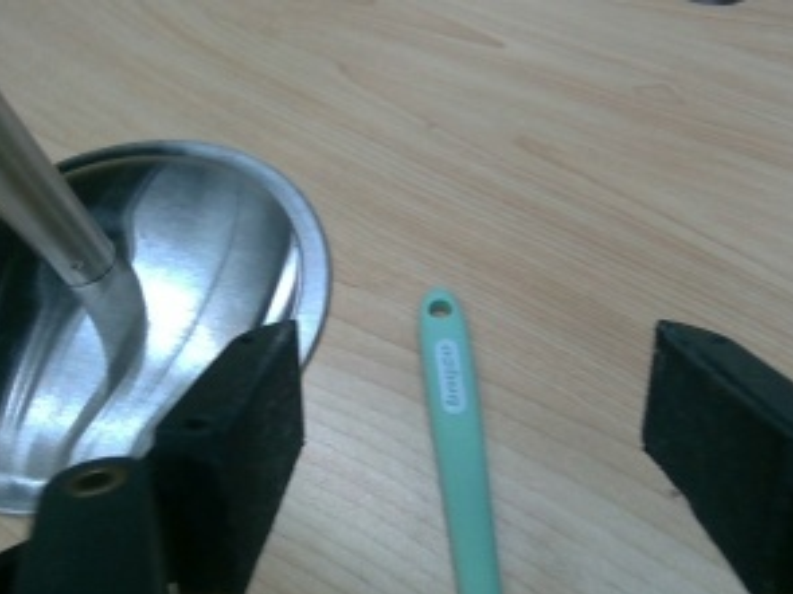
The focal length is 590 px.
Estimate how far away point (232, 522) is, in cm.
7.0
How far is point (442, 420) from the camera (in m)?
0.169
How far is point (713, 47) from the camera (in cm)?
26.4
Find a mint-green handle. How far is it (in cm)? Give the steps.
Pixel: (444, 342)
Endpoints: (439, 471), (485, 465)
Span in pixels = √((485 - 439)² + (471 - 465)²) = 46 px
True span ≈ 1.3 cm
Distance = focal length × true span / span in pixels = 590 × 1.3 / 46 = 16.7 cm
